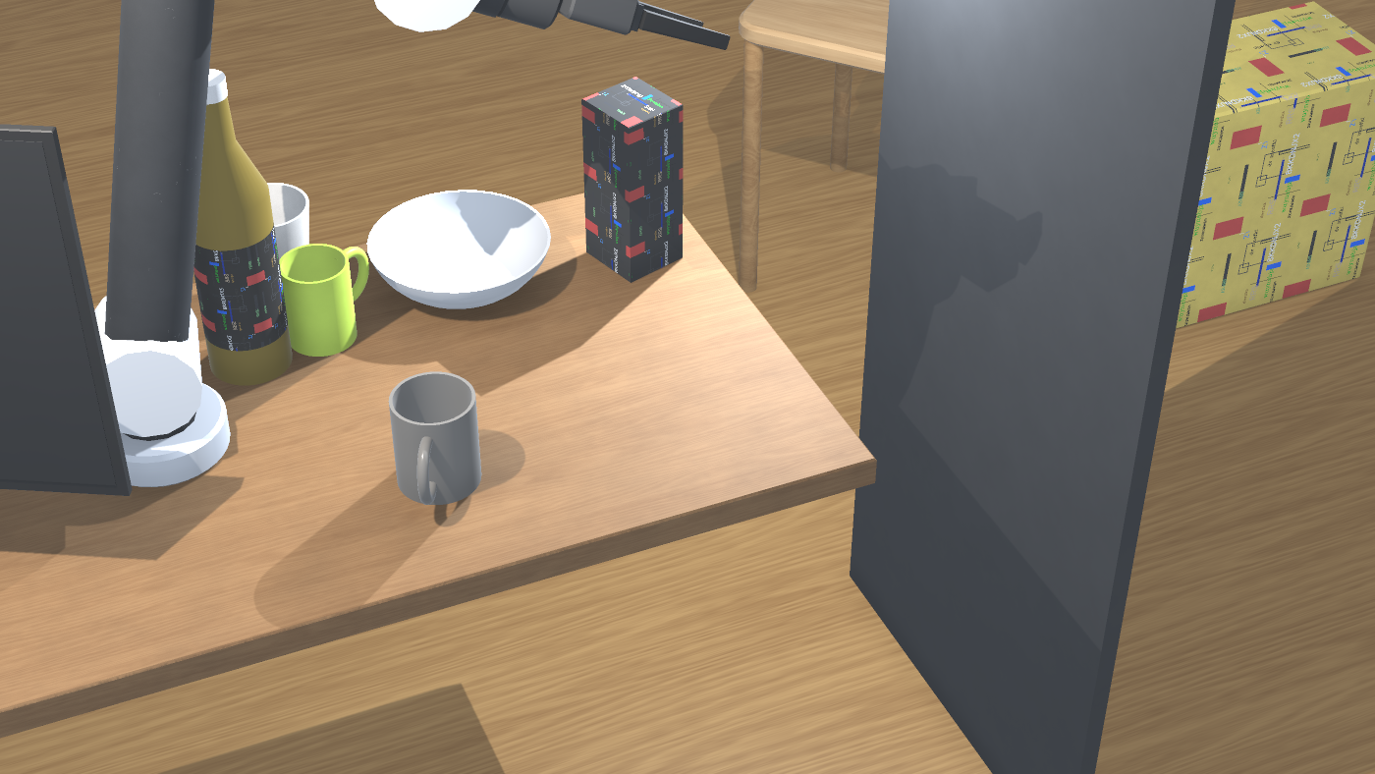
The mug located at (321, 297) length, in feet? 0.3 feet
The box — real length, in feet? 0.6 feet
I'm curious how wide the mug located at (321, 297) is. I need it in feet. 0.2 feet
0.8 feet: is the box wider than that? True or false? False
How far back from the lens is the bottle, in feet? 6.1 feet
